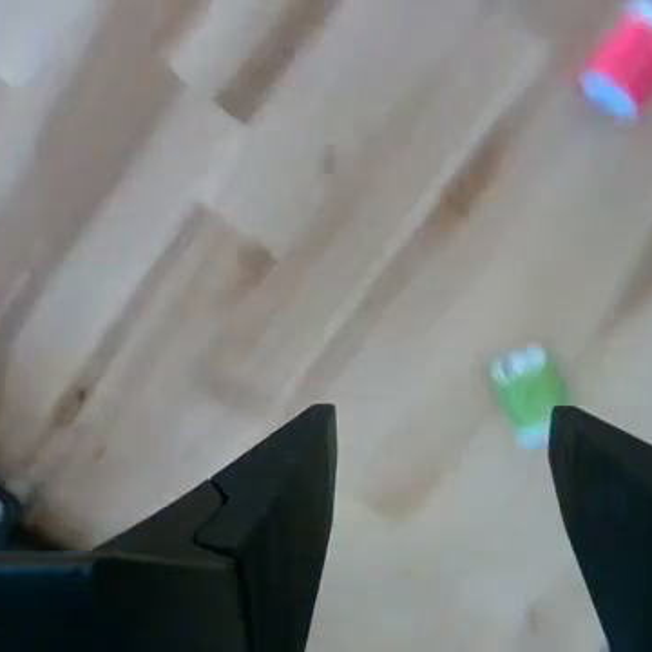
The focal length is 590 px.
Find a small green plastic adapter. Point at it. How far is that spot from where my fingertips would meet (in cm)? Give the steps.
Where the fingertips would meet: pixel (439, 433), depth ~ 11.0 cm
Small green plastic adapter: pixel (526, 388), depth ~ 28.7 cm
Ahead = object depth - fingertip depth = 28.7 - 11.0 = 17.7 cm
Right of the fingertips ~ 5.9 cm
Down from the fingertips ~ 0.9 cm
Straight-line distance = sqrt(ahead**2 + right**2 + down**2) = sqrt(17.7**2 + 5.9**2 + 0.9**2) = 18.7 cm
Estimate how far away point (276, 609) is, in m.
0.07
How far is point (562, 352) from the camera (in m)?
0.29
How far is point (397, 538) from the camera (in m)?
0.30
